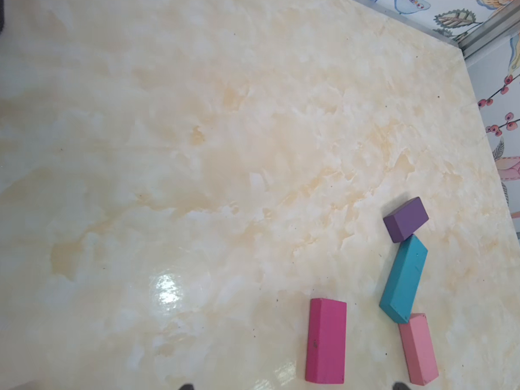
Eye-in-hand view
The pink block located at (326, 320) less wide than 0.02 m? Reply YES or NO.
NO

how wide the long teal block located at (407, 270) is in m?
~0.034 m

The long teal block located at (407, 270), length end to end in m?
~0.092 m

